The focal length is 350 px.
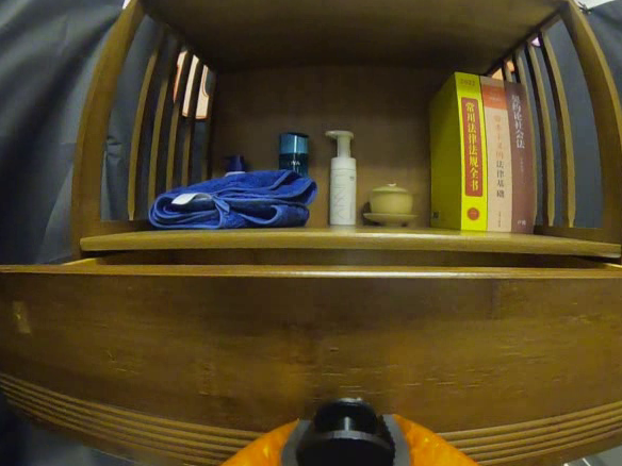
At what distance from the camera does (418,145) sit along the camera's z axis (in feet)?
1.888

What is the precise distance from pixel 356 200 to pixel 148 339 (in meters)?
0.476

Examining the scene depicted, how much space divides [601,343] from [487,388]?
0.073m

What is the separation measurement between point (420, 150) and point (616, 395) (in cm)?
52.7

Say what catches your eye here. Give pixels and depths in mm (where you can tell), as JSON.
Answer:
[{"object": "blue towel", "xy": [234, 200], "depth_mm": 319}, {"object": "countertop", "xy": [349, 242]}, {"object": "wooden drawer", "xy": [349, 345], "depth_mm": 139}]

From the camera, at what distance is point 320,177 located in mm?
588

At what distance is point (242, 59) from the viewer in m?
0.583

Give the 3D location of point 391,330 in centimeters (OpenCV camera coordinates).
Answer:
(3.4, 4.6, 13.8)

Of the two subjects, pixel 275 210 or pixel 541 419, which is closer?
pixel 541 419

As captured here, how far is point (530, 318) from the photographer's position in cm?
13.2

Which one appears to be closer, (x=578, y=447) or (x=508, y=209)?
(x=578, y=447)

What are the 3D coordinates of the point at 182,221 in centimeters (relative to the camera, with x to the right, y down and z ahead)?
(-11.8, -1.5, 30.8)

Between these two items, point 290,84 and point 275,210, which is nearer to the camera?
point 275,210

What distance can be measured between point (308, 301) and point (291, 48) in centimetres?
58.9

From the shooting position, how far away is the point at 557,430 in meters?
0.127

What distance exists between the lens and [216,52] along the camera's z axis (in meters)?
0.566

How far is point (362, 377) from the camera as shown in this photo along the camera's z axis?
139 millimetres

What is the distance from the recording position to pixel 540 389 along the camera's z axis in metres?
0.132
